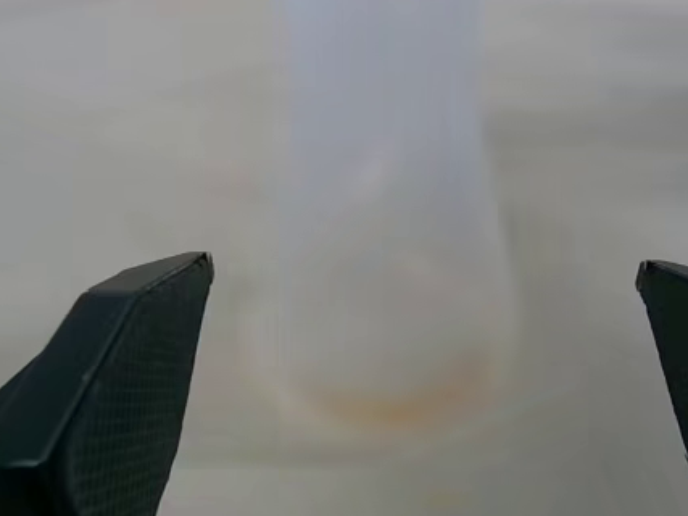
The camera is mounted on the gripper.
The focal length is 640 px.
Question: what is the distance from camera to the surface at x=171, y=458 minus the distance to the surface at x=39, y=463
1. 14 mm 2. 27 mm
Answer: 2

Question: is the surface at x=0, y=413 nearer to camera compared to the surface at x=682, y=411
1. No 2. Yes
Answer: 2

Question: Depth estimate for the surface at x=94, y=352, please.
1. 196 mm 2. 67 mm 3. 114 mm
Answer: 2

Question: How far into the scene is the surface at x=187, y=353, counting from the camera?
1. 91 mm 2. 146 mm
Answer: 1

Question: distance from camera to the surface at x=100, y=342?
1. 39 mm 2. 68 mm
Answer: 2

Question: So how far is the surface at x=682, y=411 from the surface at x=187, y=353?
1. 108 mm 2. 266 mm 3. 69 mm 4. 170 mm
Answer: 3

